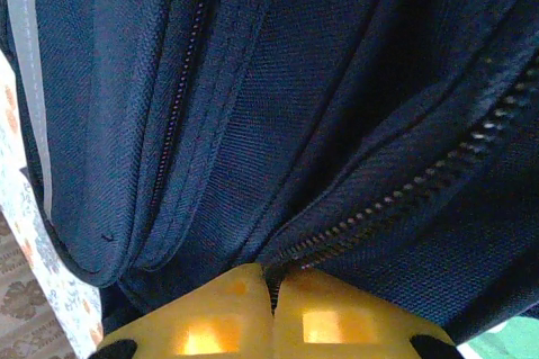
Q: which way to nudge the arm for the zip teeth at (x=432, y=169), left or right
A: right
